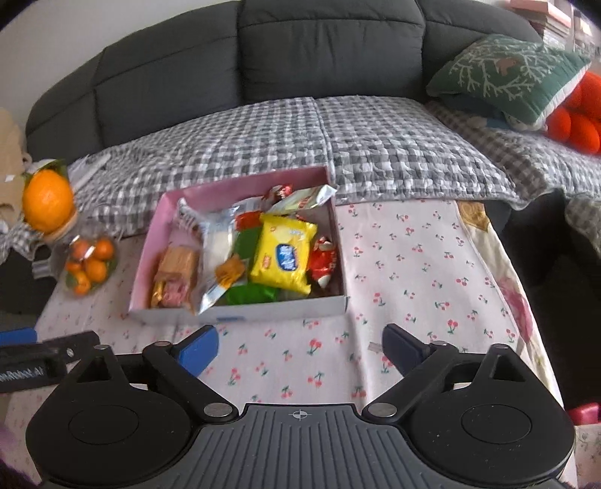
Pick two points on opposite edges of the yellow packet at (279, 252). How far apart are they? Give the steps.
Actual size ≈ 5.4 cm
Edges: (257, 248), (308, 258)
Apparent size = √((308 − 257)² + (258 − 248)²) = 52 px
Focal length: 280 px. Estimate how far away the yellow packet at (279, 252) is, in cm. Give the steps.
Distance from the camera = focal length × actual size ÷ apparent size = 280 × 5.4 ÷ 52 = 29.1 cm
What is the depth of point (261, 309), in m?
0.281
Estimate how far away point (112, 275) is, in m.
0.408
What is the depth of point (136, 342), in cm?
31.0
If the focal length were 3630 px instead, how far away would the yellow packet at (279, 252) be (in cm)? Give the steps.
Distance from the camera = focal length × actual size ÷ apparent size = 3630 × 5.4 ÷ 52 = 377.0 cm
